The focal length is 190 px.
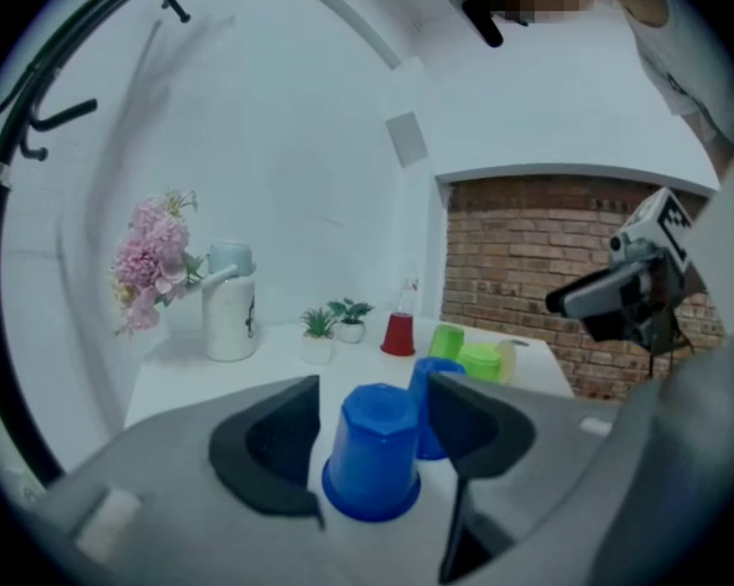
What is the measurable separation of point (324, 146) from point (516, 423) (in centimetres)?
67.9

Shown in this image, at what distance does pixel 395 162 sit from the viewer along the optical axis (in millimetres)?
743

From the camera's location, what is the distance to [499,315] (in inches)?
28.08

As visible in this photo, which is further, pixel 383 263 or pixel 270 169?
pixel 383 263

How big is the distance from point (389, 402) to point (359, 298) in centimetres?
57.0

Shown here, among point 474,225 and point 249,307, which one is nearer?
point 249,307

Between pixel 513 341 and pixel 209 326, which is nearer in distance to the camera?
pixel 209 326

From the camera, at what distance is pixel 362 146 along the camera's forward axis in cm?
58.4

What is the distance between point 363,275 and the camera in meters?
0.668

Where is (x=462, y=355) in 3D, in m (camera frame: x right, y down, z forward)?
(0.106, 0.071, 0.192)

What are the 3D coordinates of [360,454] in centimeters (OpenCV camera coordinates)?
(-0.3, 8.4, 8.1)

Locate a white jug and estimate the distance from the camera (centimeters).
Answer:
(229, 314), 23.3 centimeters

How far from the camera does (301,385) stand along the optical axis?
0.257 ft

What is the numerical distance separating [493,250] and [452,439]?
2.884 feet

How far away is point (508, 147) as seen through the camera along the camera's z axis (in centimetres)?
52.0

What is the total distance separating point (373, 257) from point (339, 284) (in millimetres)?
188

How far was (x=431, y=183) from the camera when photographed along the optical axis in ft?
2.371

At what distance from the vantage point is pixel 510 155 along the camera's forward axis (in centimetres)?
52.1
